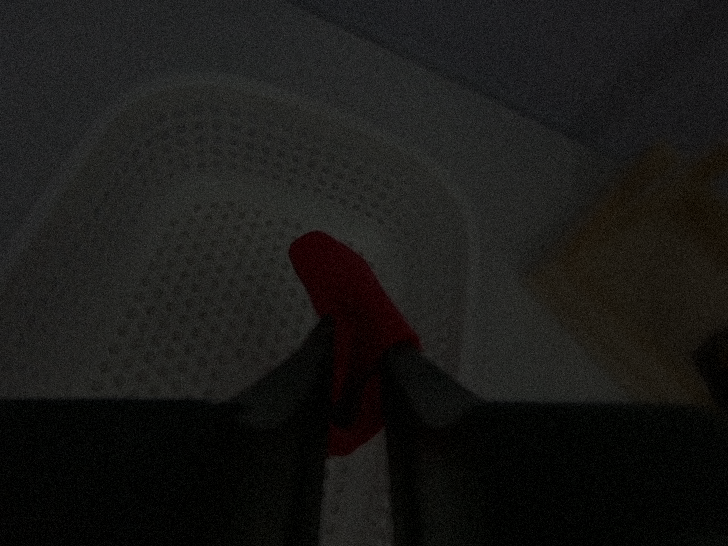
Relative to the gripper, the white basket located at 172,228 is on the left.
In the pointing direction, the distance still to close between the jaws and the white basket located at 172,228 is 15 cm.
